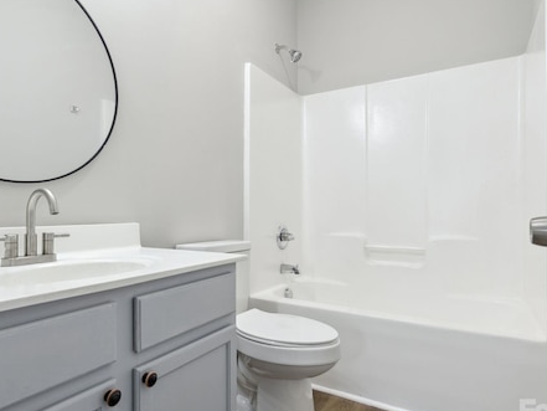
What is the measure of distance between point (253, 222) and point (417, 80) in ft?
4.85

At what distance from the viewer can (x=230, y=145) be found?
2090 millimetres

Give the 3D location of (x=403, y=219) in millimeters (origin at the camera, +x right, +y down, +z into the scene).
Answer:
(883, 93, 2551)

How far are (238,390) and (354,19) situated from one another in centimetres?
265

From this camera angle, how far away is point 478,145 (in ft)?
7.74

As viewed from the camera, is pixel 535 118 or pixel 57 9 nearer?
pixel 57 9

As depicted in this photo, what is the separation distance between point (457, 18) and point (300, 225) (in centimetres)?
175

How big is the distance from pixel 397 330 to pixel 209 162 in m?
1.29

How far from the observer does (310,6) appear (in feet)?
9.73

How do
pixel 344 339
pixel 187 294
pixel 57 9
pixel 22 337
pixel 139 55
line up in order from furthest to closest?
pixel 344 339 → pixel 139 55 → pixel 57 9 → pixel 187 294 → pixel 22 337

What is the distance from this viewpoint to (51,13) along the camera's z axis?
3.96 feet

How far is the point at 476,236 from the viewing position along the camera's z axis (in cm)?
234

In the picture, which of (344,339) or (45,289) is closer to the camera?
(45,289)

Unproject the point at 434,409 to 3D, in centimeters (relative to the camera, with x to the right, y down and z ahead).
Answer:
(76, 97, 178)

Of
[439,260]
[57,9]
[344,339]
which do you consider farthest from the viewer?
[439,260]

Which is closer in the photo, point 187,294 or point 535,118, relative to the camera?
point 187,294

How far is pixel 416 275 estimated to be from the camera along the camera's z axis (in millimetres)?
2493

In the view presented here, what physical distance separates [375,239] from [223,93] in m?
1.45

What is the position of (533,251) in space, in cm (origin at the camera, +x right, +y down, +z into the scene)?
(142, 25, 209)

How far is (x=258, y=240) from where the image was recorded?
2291 mm

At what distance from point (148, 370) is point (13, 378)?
33 cm

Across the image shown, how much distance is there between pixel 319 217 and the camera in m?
2.84

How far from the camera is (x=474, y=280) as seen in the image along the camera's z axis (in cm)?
233
